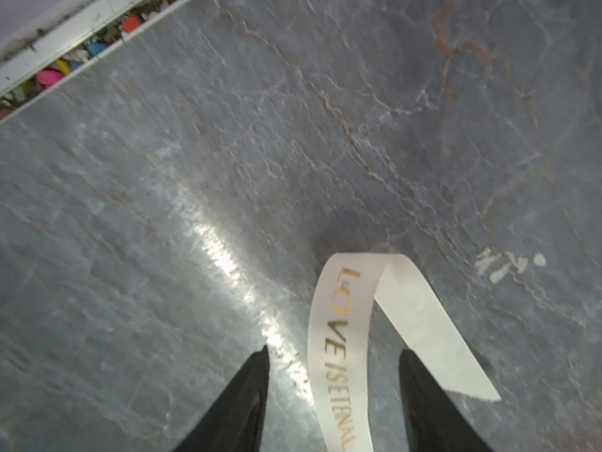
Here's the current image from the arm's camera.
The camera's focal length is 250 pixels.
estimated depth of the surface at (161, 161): 0.111 meters
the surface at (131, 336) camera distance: 0.131 meters
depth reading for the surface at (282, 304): 0.125 meters
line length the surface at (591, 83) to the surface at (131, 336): 0.235 meters
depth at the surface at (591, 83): 0.096 meters
